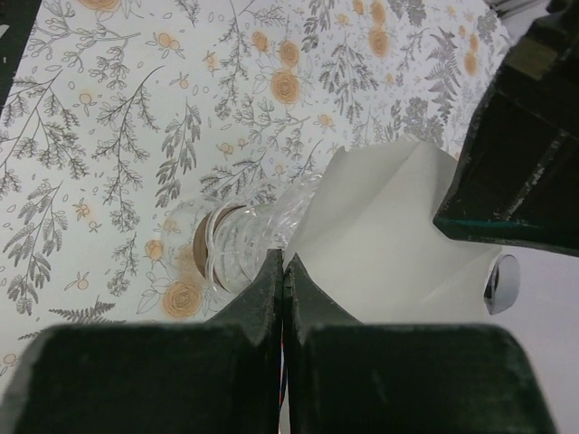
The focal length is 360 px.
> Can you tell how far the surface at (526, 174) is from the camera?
11.5 centimetres
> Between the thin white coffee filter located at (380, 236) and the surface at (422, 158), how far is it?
4.1 centimetres
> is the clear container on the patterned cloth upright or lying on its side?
lying on its side
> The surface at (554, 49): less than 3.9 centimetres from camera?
no
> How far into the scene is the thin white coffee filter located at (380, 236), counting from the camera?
16.4 centimetres
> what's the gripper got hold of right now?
a thin white paper-like sheet
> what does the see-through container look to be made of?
clear plastic or glass
